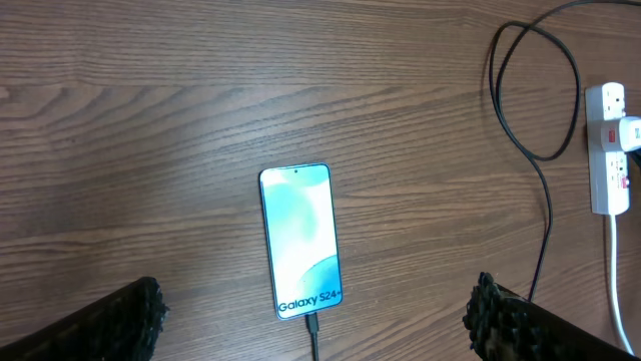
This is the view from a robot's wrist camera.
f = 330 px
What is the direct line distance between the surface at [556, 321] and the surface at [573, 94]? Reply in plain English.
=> The actual distance between the surface at [556, 321] and the surface at [573, 94] is close to 0.582 metres.
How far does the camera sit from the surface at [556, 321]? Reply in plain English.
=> From the viewpoint of this photo, the surface at [556, 321] is 0.069 metres away.
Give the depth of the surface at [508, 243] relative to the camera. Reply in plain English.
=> The range from the camera to the surface at [508, 243] is 0.463 metres.
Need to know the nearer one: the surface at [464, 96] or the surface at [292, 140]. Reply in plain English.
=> When the surface at [464, 96] and the surface at [292, 140] are compared by distance to the camera, the closer is the surface at [292, 140].
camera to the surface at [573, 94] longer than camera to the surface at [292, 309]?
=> Yes
